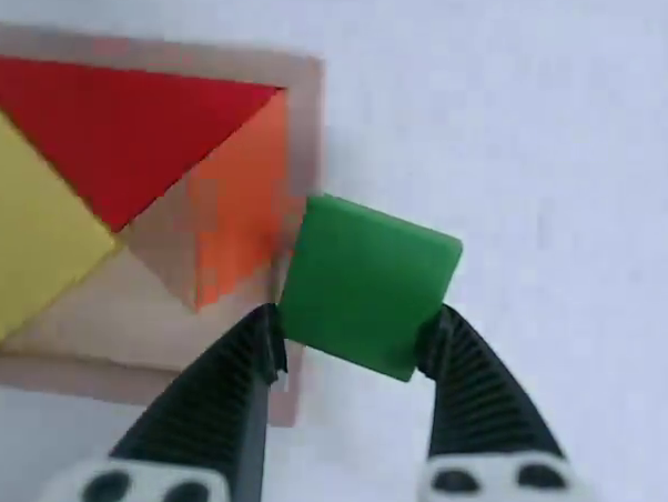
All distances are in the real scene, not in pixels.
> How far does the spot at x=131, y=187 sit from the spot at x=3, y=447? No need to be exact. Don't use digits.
one hundred twenty-five millimetres
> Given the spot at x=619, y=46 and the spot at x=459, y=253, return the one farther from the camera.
the spot at x=619, y=46
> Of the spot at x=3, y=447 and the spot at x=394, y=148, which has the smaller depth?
the spot at x=394, y=148
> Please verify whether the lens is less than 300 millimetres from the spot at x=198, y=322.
yes
